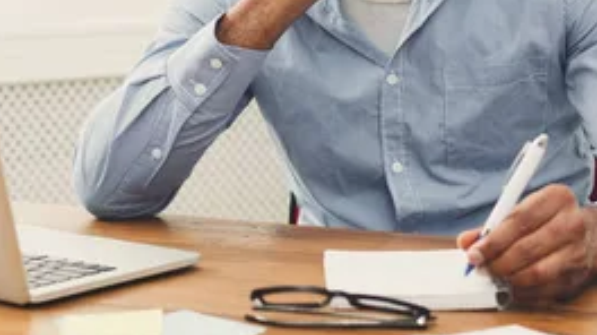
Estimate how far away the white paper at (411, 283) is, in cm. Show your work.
Opposite edges: (324, 284), (495, 284)
Real size ≈ 14.4 cm
Apparent size = 495 − 324 = 171 px
Focal length ≈ 2900 px
Distance from the camera = focal length × real size / apparent size = 2900 × 14.4 / 171 = 244.2 cm
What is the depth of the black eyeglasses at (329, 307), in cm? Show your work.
Opposite edges: (249, 304), (431, 313)
Real size ≈ 14.7 cm
Apparent size = √((431 − 249)² + (313 − 304)²) = 182 px
Distance from the camera = focal length × real size / apparent size = 2900 × 14.7 / 182 = 234.2 cm
